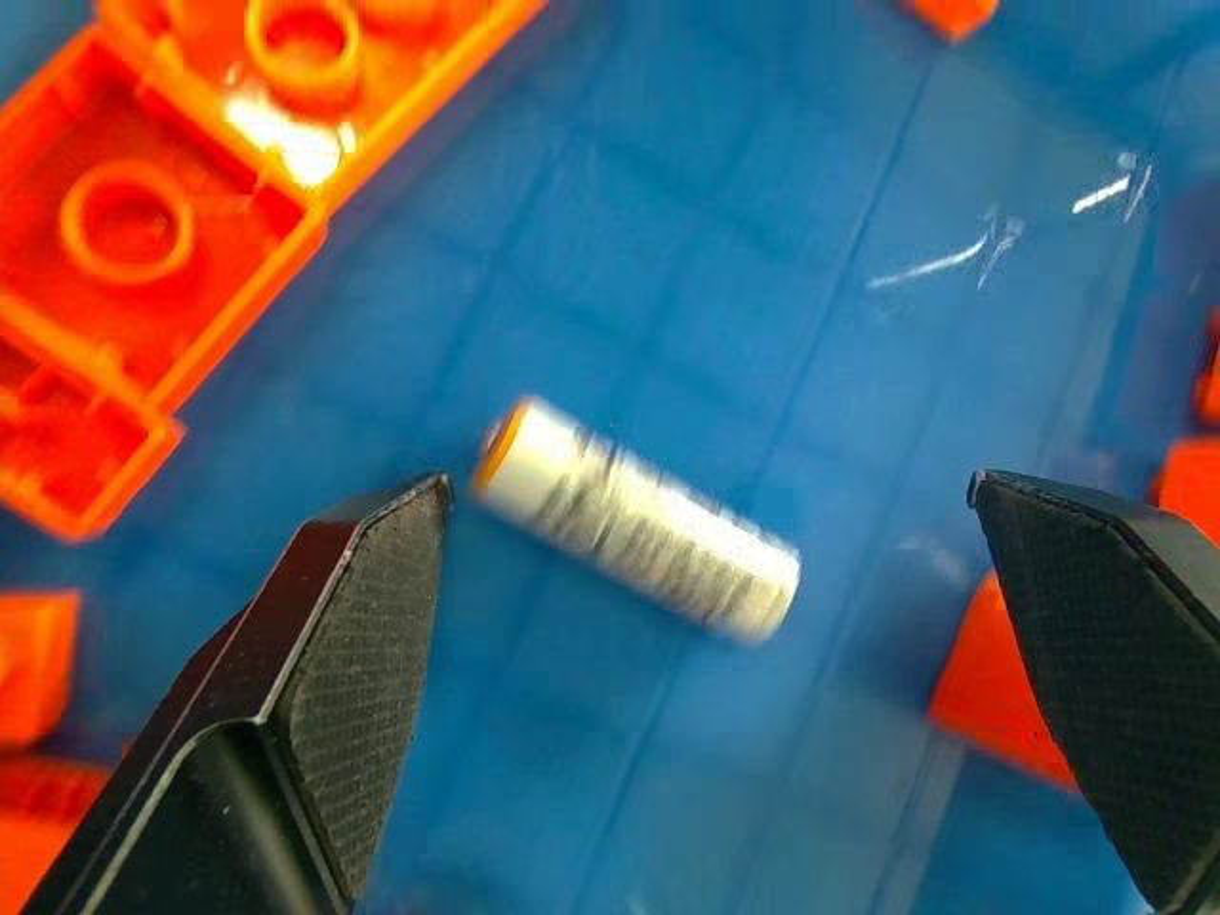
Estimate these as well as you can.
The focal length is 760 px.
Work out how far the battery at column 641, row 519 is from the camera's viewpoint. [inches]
4.2 inches

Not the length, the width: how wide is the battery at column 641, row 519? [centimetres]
1.7 centimetres

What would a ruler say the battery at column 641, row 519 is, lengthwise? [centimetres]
5.2 centimetres

